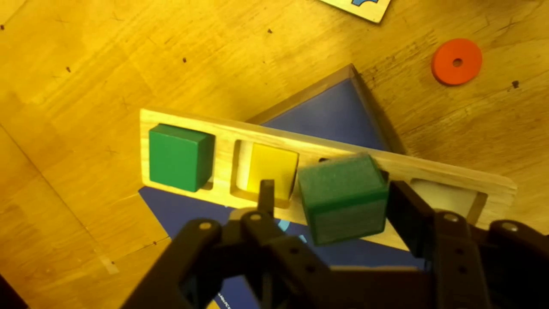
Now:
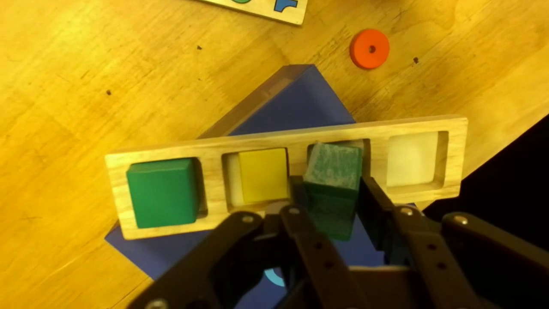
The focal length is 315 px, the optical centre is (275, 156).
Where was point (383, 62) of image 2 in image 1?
[470, 79]
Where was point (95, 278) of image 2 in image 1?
[149, 213]
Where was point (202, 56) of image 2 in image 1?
[271, 40]
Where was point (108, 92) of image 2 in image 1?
[184, 60]
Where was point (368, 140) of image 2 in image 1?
[386, 173]
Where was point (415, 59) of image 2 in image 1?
[514, 83]
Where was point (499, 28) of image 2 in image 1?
out of view
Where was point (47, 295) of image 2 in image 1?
[114, 215]
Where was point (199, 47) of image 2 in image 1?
[269, 30]
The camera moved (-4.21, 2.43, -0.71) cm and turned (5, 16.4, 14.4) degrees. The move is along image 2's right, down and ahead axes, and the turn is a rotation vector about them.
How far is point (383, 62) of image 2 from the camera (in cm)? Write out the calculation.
In image 1: (470, 79)
Lens distortion: small
Without the rotation = (470, 79) rotated by (-5, -16.4, -14.4) degrees = (342, 85)
Parallax in x = 342 − 383 = -41 px
Pixels from centre = 342 − 275 = 67 px
Depth = (focal length × move right − pixels from centre × move ahead) / parallax = (315 × (-4.21) − 67 × (-0.71)) / (-41) = (-1326.15 − (-47.57)) / (-41) = -1278.58 / (-41) = 31.2 cm
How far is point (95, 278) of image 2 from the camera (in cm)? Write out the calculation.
In image 1: (149, 213)
Lens distortion: small
Without the rotation = (149, 213) rotated by (-5, -16.4, -14.4) degrees = (50, 303)
Parallax in x = 50 − 95 = -45 px
Pixels from centre = 50 − 275 = -225 px
Depth = (focal length × move right − pixels from centre × move ahead) / parallax = (315 × (-4.21) − (-225) × (-0.71)) / (-45) = (-1326.15 − 159.75) / (-45) = -1485.9 / (-45) = 33.0 cm
